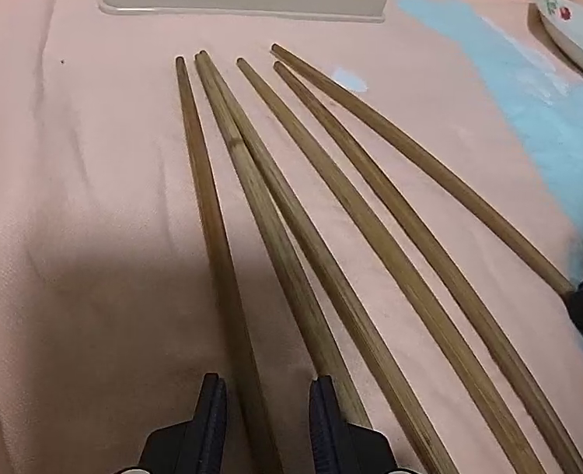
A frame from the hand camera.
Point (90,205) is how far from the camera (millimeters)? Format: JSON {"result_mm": 151}
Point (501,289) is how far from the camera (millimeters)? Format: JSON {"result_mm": 175}
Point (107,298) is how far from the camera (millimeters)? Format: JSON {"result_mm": 132}
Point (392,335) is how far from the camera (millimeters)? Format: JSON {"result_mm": 148}
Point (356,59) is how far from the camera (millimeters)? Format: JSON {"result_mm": 263}
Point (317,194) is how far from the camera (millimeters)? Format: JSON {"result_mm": 180}
